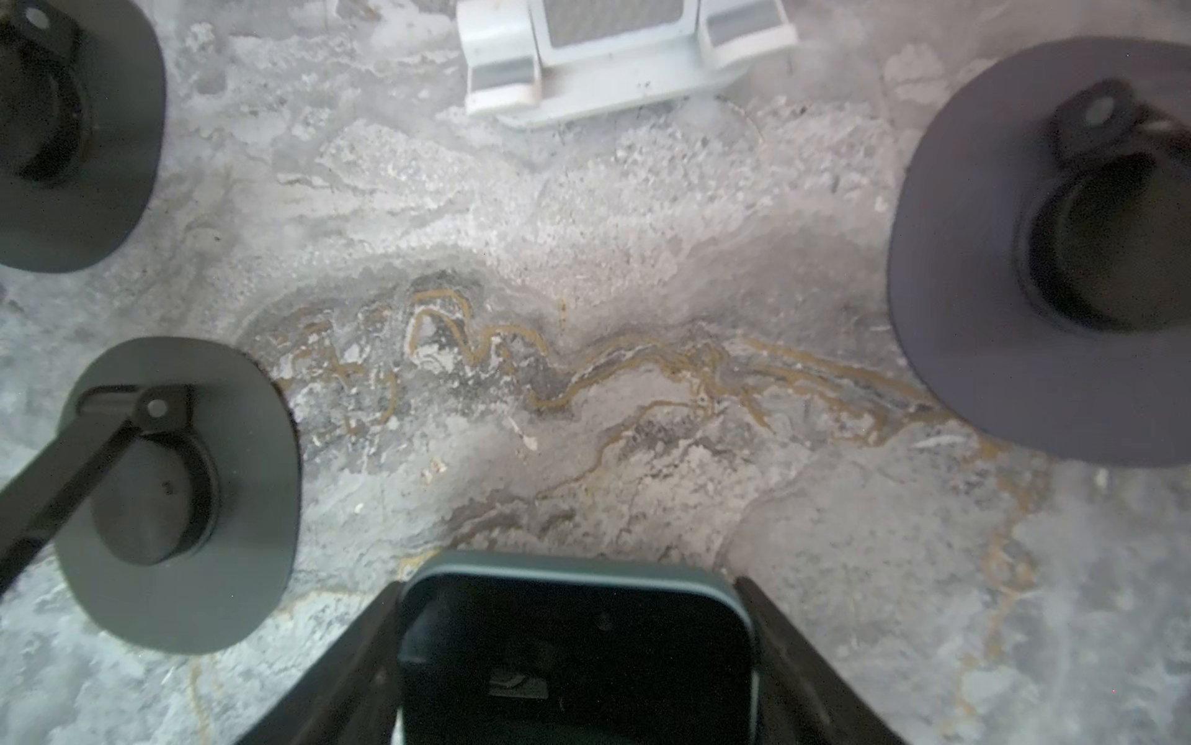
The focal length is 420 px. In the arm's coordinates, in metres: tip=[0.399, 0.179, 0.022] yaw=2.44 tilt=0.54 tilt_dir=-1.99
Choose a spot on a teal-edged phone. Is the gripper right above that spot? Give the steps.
Teal-edged phone: pixel (575, 650)
Spot straight below the gripper: (561, 602)
Error right in the picture ~ 0.006 m
Error up in the picture ~ -0.002 m
Picture right, in the arm's axes = (cos(yaw), sin(yaw)) = (cos(2.44), sin(2.44)) = (-0.764, 0.645)
Picture up, in the arm's axes = (-sin(yaw), cos(yaw)) = (-0.645, -0.764)
Move = error right * picture right + error up * picture up = 0.006 * (-0.764, 0.645) + (-0.002) * (-0.645, -0.764) = (-0.003, 0.005) m
New position = tip + move = (0.399, 0.179) + (-0.003, 0.005) = (0.396, 0.184) m
Length of the move = sqrt((-0.003)**2 + 0.005**2) = 0.006 m
Lined up (within 0.02 m)? 0.006 < 0.02, so yes
